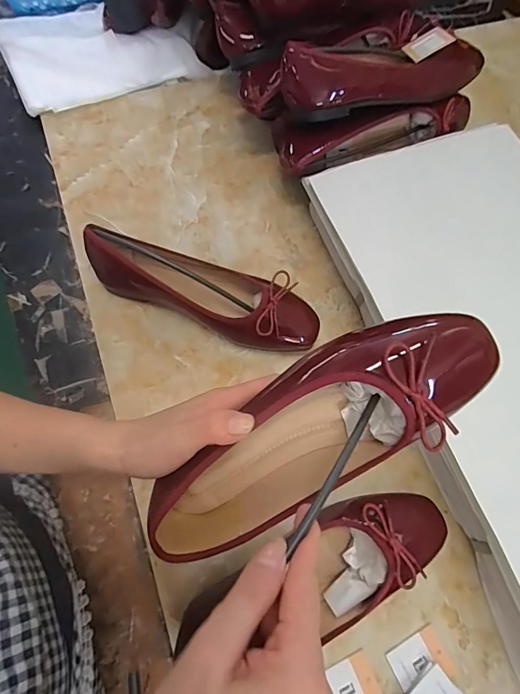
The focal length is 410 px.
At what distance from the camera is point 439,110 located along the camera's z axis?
485mm

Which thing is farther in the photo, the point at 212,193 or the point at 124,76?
the point at 124,76

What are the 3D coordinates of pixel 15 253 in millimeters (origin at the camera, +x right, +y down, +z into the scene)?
(-294, -113, 496)

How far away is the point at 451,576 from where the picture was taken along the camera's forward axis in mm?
392

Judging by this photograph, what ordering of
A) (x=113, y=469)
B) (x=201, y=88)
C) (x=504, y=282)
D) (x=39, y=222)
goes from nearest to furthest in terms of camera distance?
(x=113, y=469), (x=504, y=282), (x=39, y=222), (x=201, y=88)

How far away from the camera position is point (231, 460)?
0.985 feet

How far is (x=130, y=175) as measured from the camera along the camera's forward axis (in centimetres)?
52.2

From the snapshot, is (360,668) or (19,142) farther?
(19,142)

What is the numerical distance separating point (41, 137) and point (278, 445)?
545mm

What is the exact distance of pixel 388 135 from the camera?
515mm

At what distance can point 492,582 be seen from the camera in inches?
14.71

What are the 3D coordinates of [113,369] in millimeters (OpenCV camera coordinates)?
(-157, 24, 441)

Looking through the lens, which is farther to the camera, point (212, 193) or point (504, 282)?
point (212, 193)

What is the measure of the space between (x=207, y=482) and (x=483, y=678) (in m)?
0.31

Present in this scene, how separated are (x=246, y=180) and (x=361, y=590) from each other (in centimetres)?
47.3

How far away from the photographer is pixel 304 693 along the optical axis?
16.6cm

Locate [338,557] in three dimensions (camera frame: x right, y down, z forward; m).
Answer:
(0.072, 0.192, 0.377)

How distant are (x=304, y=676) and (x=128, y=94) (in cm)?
66.0

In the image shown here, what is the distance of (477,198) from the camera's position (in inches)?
18.46

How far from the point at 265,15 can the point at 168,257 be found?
0.981 ft

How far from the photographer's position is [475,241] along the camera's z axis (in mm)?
465

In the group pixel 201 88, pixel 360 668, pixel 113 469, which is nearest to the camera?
pixel 113 469

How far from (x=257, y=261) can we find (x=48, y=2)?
56.3cm
